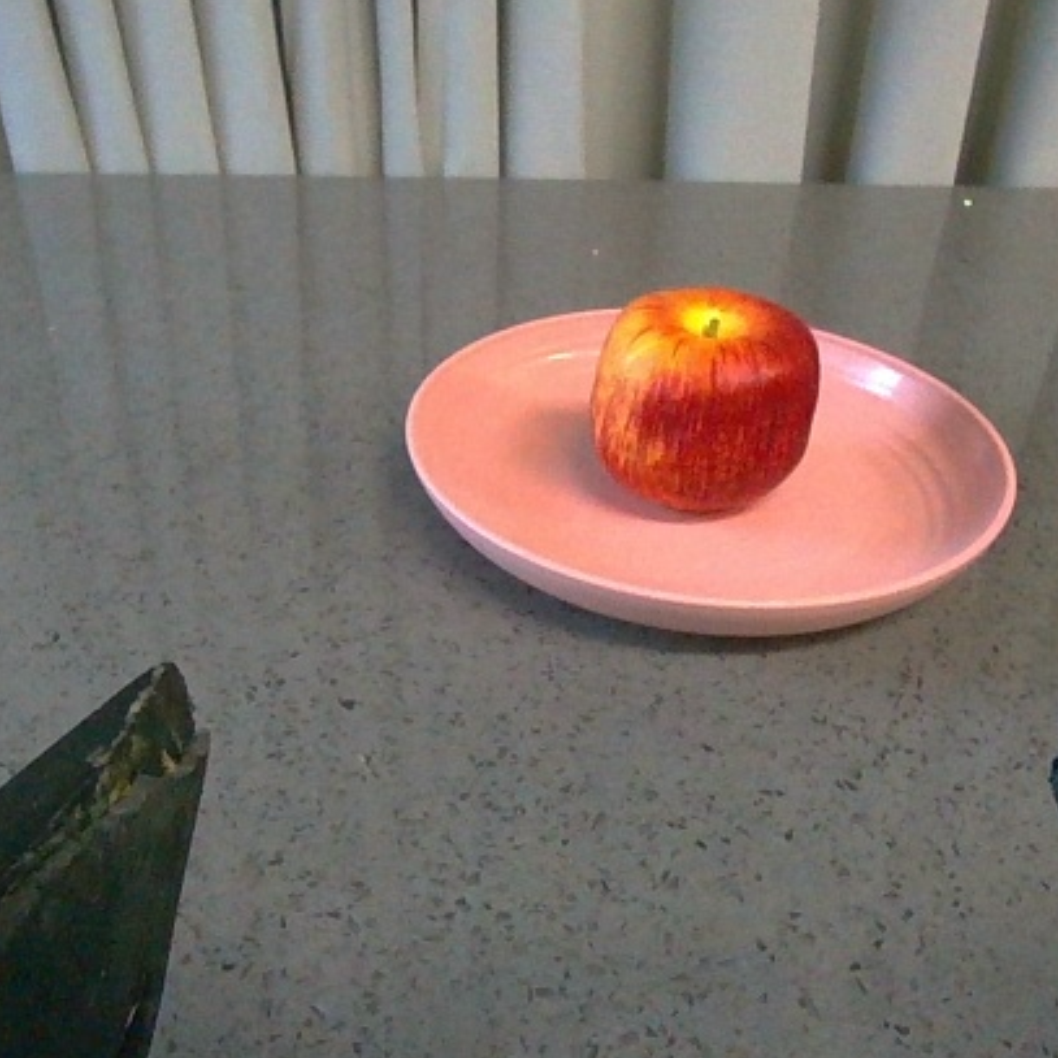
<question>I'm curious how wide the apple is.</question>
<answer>It's about 6.8 centimeters across.</answer>
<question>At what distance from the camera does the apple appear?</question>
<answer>Estimated at 29.9 centimeters.</answer>
